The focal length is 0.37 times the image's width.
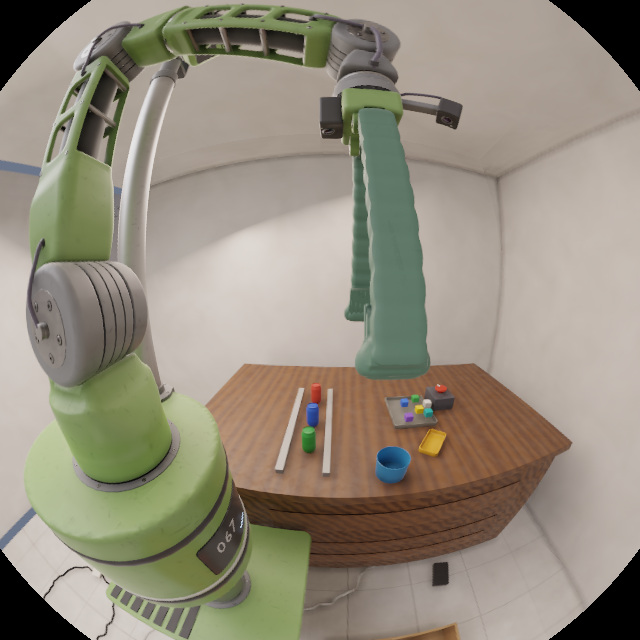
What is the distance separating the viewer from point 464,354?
1.54m

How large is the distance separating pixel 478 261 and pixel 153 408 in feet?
6.10

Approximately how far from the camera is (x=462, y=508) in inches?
21.89

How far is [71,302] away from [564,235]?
5.641 ft

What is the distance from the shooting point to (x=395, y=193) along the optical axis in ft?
0.40

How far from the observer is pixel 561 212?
717 mm

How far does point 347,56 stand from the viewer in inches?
4.79

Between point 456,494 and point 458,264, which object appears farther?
point 458,264

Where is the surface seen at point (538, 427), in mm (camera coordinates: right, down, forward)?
(914, 450, 616)

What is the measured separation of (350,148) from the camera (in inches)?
7.42

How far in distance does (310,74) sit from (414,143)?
798mm

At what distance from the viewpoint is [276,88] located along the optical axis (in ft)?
2.12

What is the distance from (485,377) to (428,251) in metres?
0.88

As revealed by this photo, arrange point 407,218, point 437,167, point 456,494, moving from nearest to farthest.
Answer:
point 407,218 → point 456,494 → point 437,167

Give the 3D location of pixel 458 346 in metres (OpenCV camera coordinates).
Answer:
(1.020, 0.195, 1.535)

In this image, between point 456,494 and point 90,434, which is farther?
point 456,494

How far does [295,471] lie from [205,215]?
165.4 centimetres

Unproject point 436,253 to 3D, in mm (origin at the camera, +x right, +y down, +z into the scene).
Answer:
(783, -447, 1418)

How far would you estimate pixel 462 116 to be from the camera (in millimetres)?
696

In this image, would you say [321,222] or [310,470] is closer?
[310,470]

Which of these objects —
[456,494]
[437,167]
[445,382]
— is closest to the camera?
[456,494]

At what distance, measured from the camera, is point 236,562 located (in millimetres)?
207

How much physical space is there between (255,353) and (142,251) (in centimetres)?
139.2
